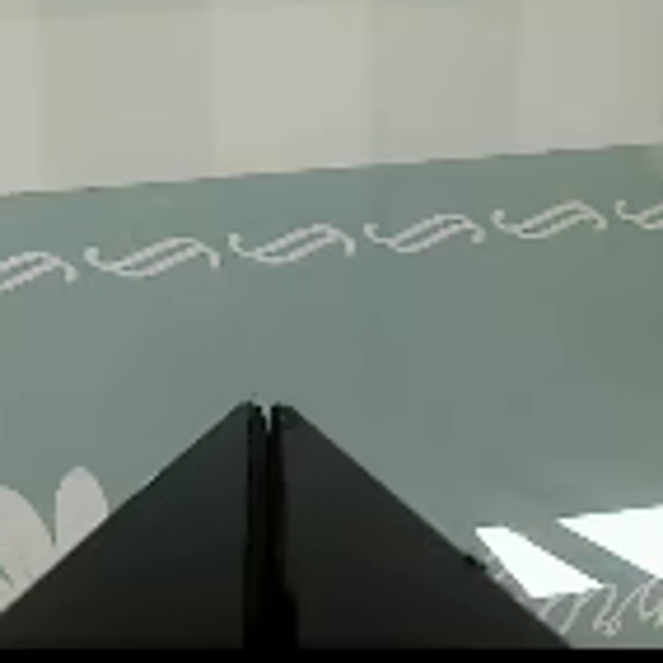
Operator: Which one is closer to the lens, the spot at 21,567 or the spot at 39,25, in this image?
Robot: The spot at 39,25.
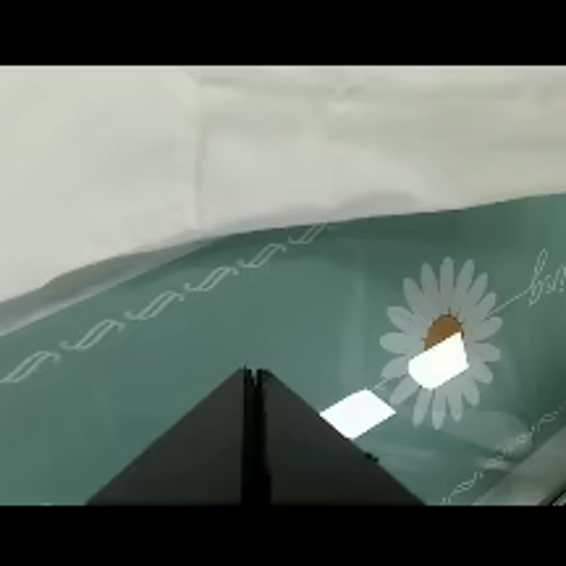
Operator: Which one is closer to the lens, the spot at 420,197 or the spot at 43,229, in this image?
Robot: The spot at 43,229.
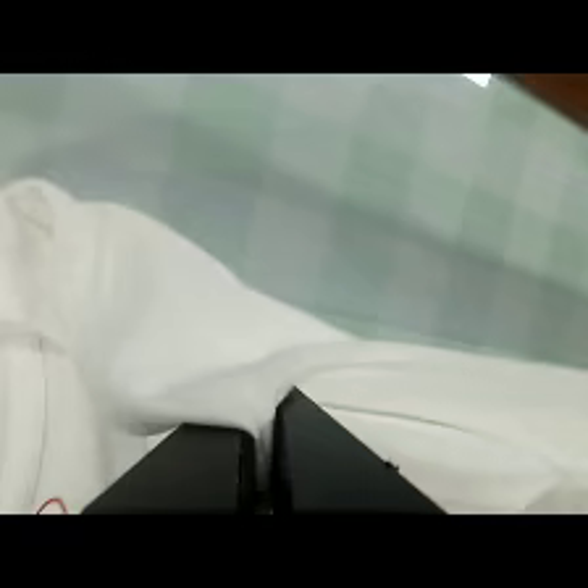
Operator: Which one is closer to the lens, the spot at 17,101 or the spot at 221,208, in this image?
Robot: The spot at 17,101.
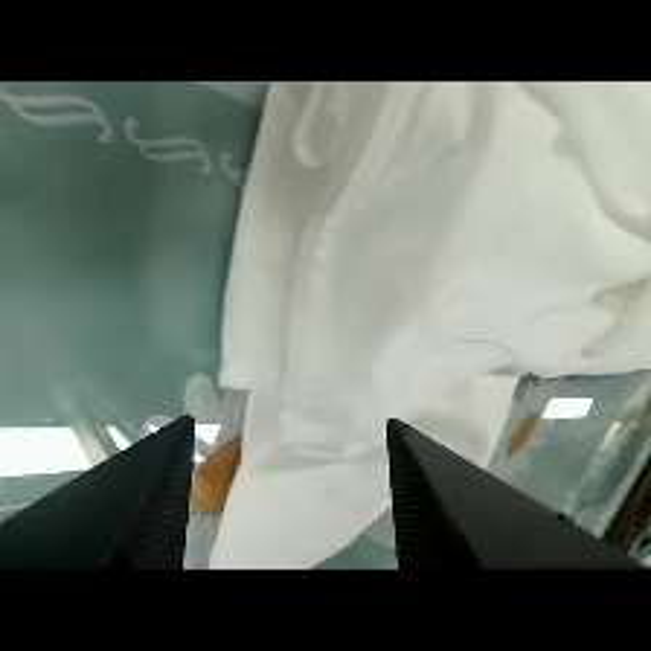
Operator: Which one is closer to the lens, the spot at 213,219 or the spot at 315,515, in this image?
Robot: The spot at 213,219.
